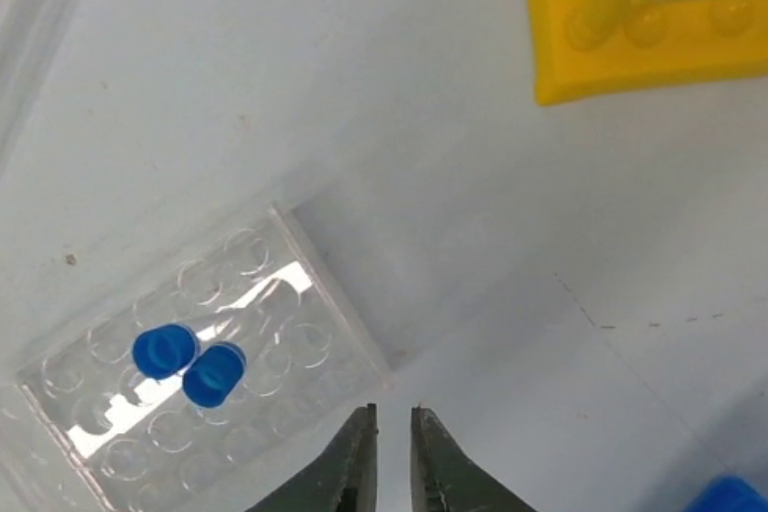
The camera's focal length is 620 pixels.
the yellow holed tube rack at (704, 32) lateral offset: 0.114 m to the right
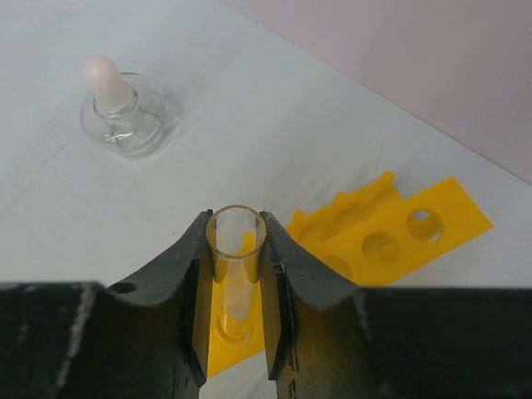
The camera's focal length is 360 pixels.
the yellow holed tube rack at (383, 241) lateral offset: 0.091 m to the right
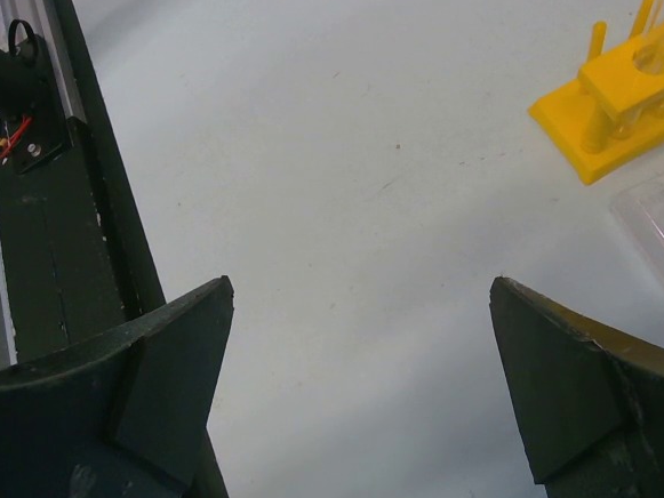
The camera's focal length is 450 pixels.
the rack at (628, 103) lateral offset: 0.150 m to the right
